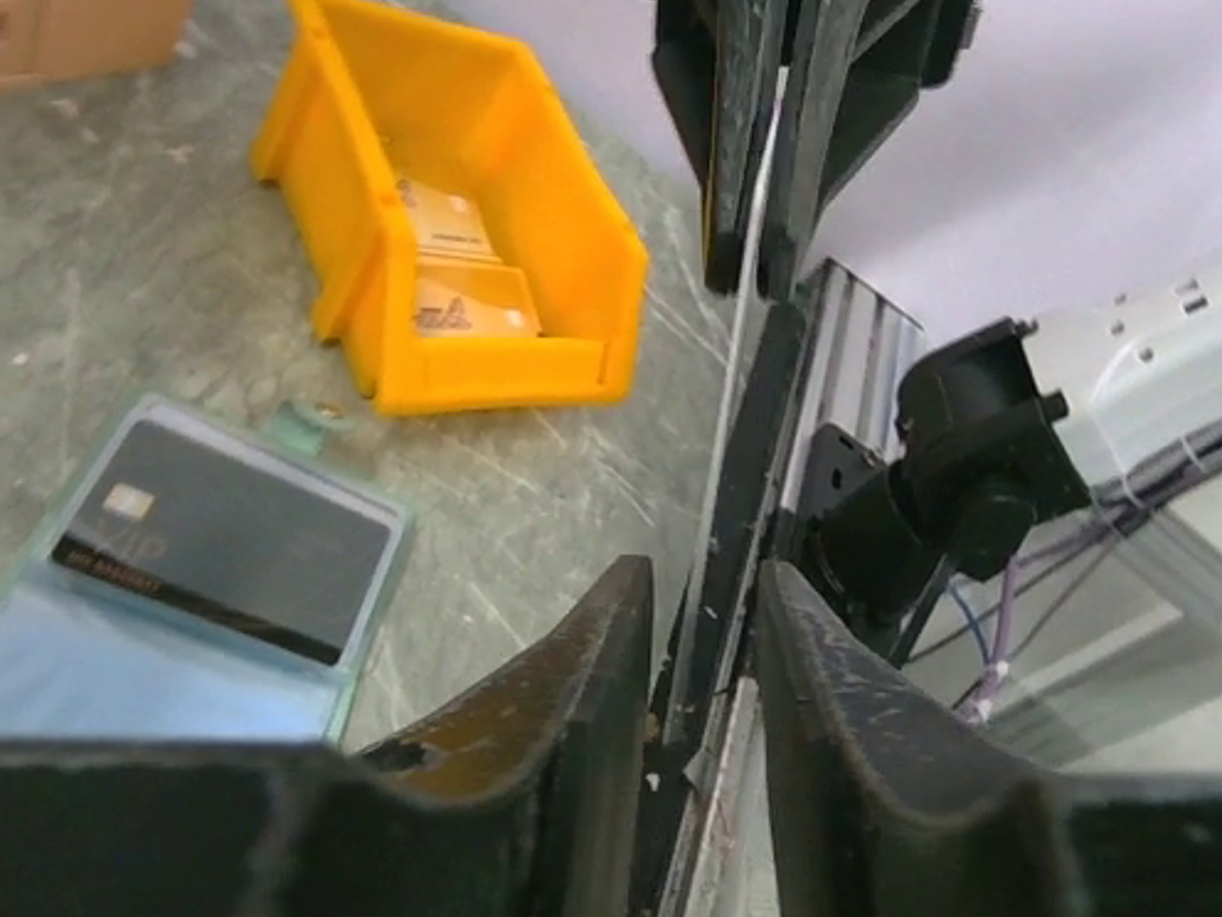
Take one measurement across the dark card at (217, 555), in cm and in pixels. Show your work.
Physical size ≈ 5.1 cm
Edge pixels: (196, 614), (250, 466)
Size in the image = √((250 - 196)² + (614 - 466)²) = 158 px
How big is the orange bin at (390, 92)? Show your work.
Physical size ≈ 15.6 cm
Edge pixels: (279, 187), (635, 238)
Size in the image = √((635 - 279)² + (238 - 187)²) = 360 px
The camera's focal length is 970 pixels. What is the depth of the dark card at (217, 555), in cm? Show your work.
Depth = focal length × physical size / size in the image = 970 × 5.1 / 158 = 31.3 cm
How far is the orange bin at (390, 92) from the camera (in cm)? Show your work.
Depth = focal length × physical size / size in the image = 970 × 15.6 / 360 = 42.0 cm
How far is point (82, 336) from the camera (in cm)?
32.9
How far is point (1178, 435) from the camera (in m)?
0.384
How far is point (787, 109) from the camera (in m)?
0.135
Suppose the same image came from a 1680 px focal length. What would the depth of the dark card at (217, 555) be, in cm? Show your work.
Depth = focal length × physical size / size in the image = 1680 × 5.1 / 158 = 54.2 cm
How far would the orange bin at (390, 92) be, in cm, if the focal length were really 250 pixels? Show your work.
Depth = focal length × physical size / size in the image = 250 × 15.6 / 360 = 10.8 cm
